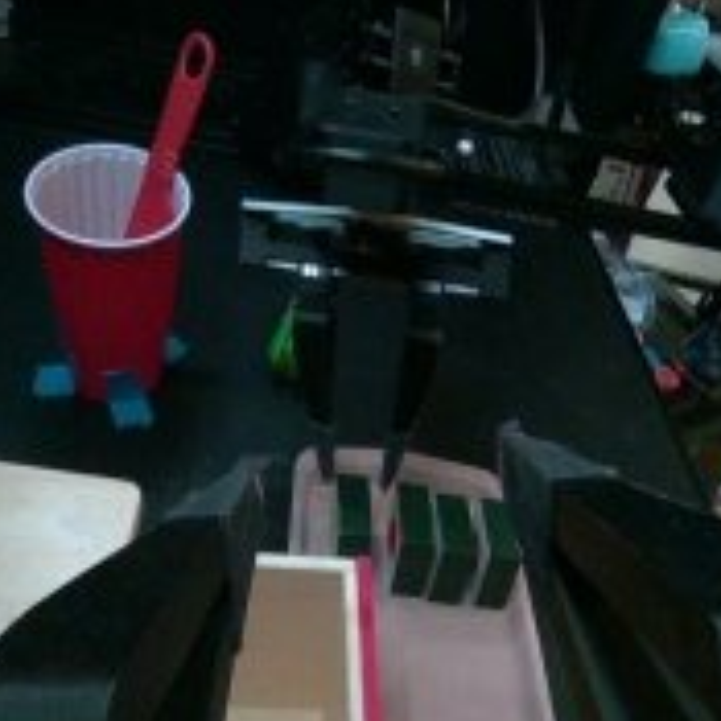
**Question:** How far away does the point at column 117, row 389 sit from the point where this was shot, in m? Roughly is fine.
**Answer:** 0.41 m.

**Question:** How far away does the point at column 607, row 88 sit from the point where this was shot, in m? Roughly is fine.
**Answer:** 0.76 m.

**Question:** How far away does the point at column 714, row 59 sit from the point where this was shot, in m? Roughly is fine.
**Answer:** 0.80 m.

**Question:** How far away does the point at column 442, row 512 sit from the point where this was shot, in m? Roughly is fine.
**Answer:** 0.35 m.

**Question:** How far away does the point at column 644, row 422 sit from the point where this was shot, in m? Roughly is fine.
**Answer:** 0.50 m.

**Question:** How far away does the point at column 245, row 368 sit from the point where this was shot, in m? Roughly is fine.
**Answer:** 0.47 m.

